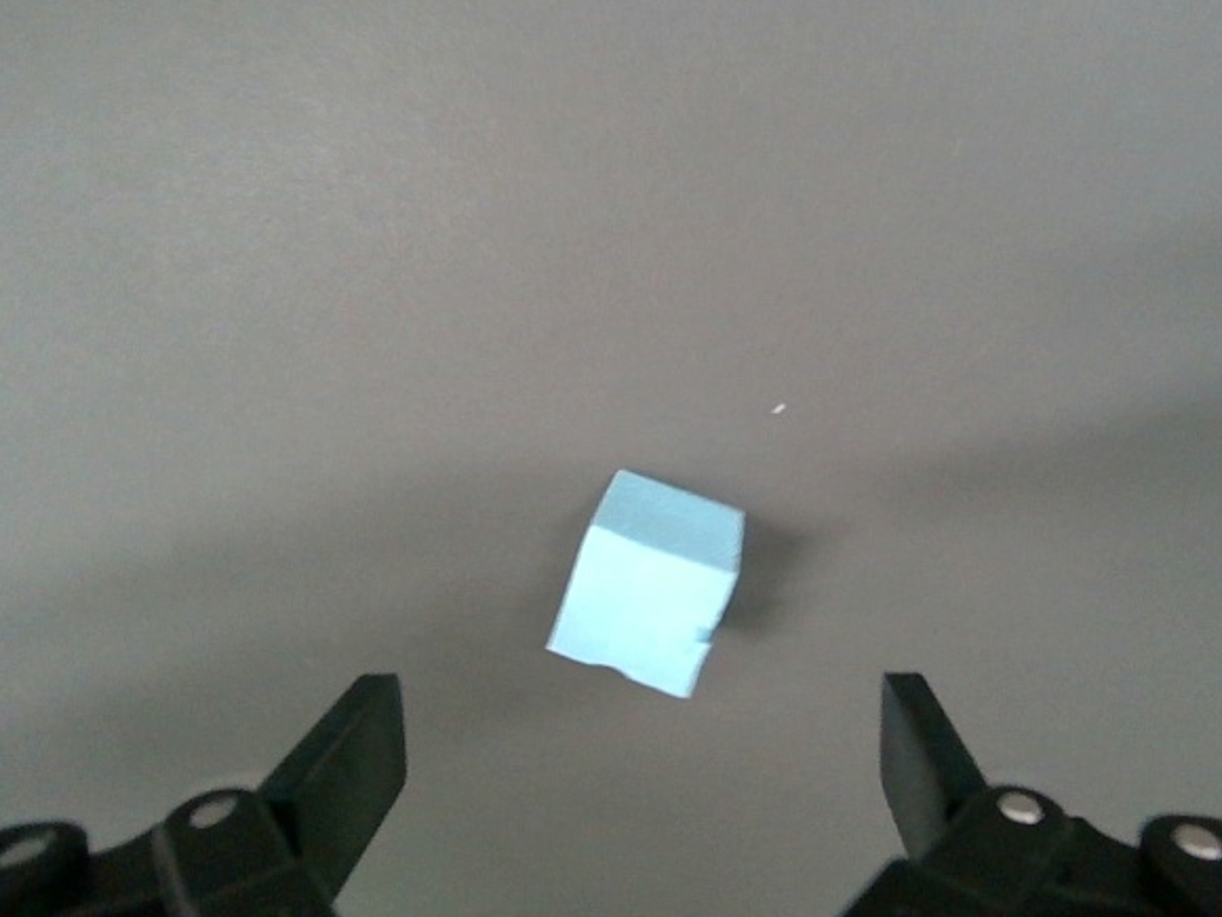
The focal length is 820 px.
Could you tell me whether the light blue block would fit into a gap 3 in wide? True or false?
True.
